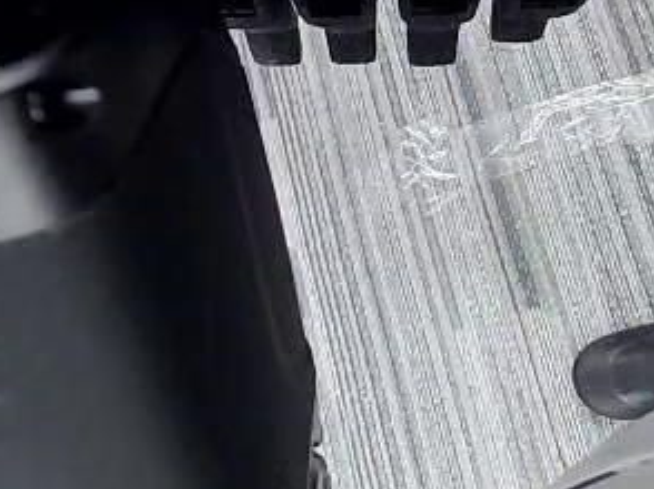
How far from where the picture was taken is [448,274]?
2.017 ft

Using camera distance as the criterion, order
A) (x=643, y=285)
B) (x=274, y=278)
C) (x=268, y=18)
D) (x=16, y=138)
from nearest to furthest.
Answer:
(x=16, y=138) < (x=274, y=278) < (x=268, y=18) < (x=643, y=285)

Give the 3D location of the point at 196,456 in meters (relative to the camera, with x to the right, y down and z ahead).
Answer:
(-0.012, 0.019, 0.067)

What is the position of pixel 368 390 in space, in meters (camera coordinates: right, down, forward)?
(0.038, 0.131, 0.637)

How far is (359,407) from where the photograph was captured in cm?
63.9

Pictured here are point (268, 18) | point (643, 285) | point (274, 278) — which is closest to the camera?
point (274, 278)

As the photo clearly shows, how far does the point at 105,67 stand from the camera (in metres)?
0.05

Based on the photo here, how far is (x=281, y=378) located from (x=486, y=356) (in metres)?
0.54

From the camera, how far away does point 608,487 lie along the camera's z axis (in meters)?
0.16

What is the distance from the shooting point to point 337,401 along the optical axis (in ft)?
2.12

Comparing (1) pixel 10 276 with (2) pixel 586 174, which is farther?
(2) pixel 586 174

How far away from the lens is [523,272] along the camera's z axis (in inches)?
23.29

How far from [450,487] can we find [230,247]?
1.934 ft

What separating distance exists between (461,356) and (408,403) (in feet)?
0.21

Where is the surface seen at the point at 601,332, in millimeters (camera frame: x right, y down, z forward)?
(229, 72, 568)

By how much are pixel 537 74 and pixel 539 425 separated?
306 mm

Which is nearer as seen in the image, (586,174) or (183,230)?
(183,230)

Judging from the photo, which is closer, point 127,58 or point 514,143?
point 127,58

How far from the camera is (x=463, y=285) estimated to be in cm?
60.9

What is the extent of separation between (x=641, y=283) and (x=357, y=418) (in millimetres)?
277

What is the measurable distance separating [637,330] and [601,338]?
0.03m

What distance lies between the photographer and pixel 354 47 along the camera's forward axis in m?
0.13

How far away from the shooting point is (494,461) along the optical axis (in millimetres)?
595
